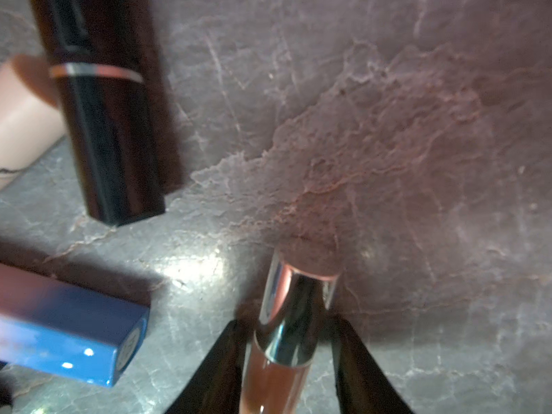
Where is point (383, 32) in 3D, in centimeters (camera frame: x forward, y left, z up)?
(6.8, -3.2, 4.9)

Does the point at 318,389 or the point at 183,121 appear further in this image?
the point at 318,389

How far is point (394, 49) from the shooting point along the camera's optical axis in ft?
0.225

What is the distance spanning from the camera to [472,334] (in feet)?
0.311

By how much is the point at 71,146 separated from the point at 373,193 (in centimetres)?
9.3

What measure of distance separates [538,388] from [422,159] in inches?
4.61

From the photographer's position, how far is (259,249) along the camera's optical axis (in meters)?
0.089

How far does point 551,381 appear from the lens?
10.0 centimetres

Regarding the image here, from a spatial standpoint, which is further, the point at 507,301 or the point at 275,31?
the point at 507,301

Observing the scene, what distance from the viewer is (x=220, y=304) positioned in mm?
96

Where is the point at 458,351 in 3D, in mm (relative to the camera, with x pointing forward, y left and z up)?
(97, -79, -58)

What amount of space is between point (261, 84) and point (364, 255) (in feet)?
0.221

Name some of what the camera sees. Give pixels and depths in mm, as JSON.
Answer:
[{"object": "shiny lipstick", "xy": [299, 286], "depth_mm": 71}, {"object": "dark tube", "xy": [110, 125], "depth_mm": 64}]

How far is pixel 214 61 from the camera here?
7.2cm

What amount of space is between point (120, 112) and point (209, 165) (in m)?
0.028

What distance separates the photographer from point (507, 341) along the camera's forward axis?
0.312 feet

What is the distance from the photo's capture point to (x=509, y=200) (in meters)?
0.079
